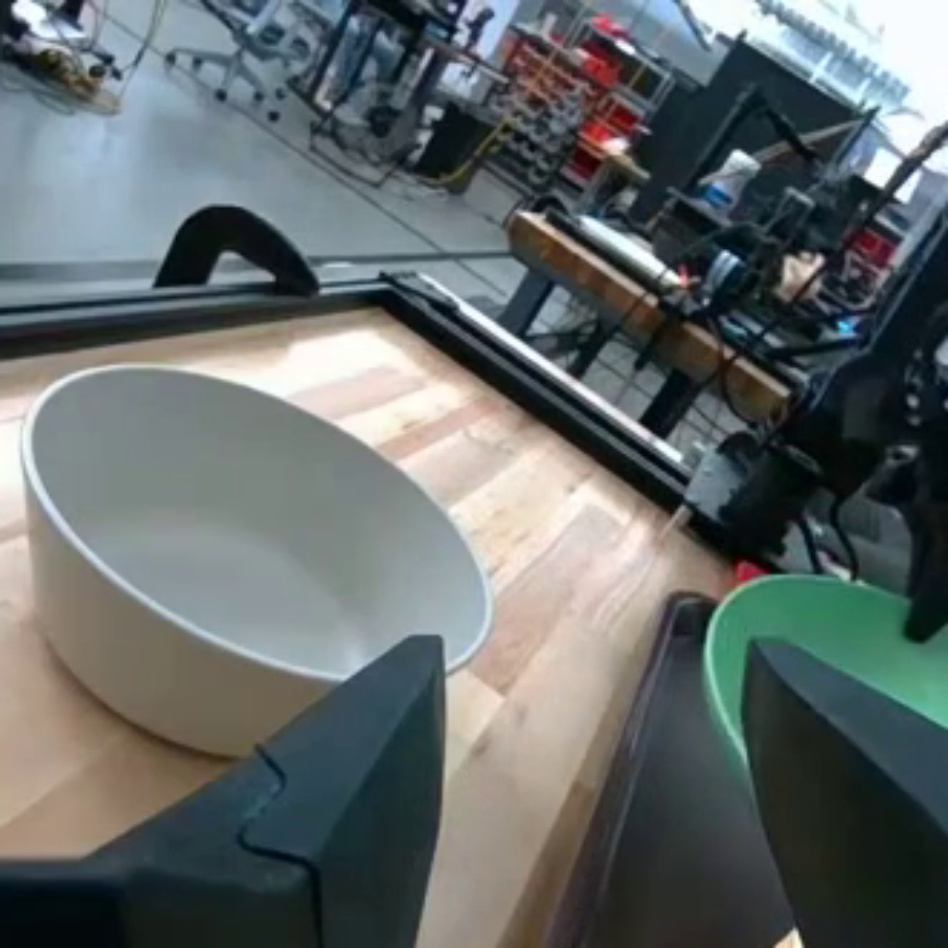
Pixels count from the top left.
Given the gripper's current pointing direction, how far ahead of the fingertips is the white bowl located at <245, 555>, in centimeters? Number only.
26.8
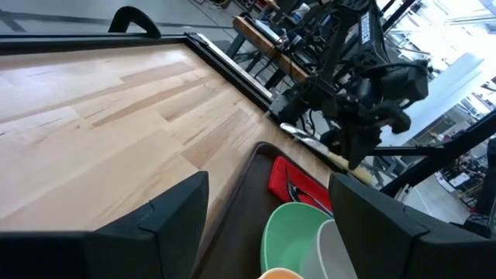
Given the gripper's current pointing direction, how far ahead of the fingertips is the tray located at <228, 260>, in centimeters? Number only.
13.8
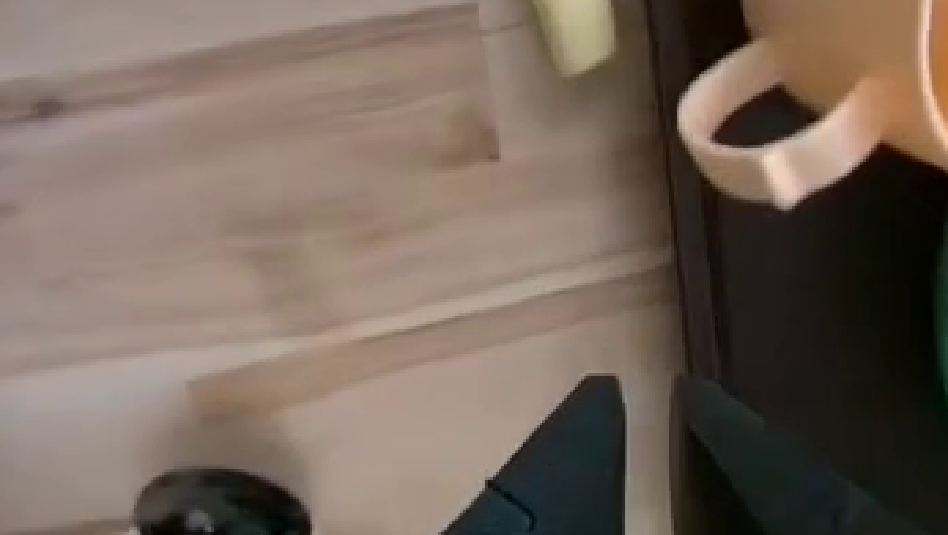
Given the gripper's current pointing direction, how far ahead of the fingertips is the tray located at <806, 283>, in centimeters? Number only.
17.6
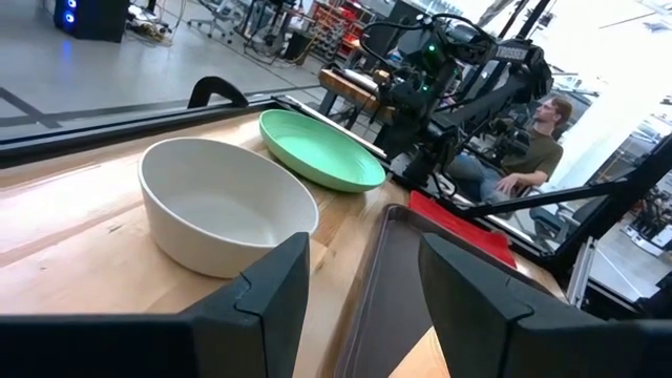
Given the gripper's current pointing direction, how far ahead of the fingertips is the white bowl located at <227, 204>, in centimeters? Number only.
26.7
